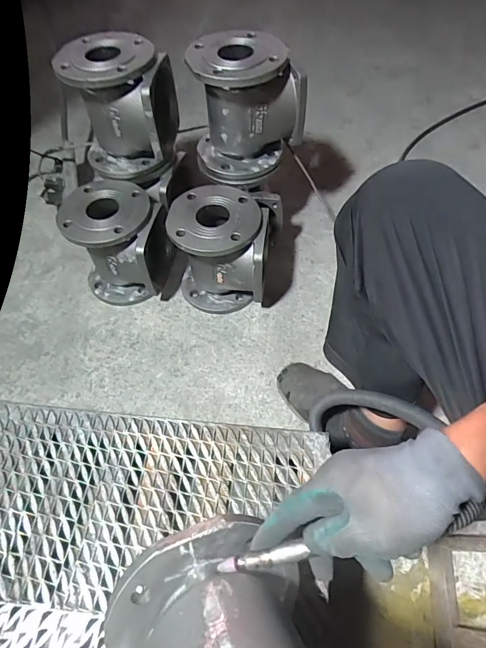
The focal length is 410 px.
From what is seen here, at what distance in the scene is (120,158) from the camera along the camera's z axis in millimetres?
824

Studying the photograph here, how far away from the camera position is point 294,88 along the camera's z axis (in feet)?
2.284

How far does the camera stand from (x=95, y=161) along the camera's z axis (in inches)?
32.69

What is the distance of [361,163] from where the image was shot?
107.3cm

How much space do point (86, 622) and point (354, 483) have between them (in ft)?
1.138

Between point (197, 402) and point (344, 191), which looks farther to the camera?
point (344, 191)

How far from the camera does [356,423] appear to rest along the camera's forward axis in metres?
0.612

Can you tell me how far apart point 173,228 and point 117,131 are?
211 mm

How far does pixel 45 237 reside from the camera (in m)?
1.028

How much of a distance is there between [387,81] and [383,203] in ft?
3.027

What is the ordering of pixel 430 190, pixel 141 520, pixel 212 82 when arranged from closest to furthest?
1. pixel 430 190
2. pixel 141 520
3. pixel 212 82

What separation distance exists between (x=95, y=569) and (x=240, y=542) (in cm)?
21.1

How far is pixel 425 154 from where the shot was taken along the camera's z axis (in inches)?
41.69

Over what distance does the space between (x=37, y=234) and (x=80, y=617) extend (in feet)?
2.853

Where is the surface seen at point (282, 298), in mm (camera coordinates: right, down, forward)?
(87, -55, 900)

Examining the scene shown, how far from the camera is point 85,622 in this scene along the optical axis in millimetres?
439

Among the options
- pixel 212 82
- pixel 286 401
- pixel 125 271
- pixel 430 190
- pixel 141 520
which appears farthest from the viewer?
pixel 125 271

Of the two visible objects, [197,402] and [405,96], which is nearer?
[197,402]

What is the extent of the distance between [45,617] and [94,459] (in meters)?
0.169

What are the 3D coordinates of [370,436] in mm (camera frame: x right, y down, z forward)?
(186, 164, 605)

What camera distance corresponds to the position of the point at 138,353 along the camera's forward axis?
83.9 cm

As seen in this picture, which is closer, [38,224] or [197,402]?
[197,402]

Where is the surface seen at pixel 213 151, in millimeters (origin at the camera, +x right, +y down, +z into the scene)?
(-58, -340, 816)
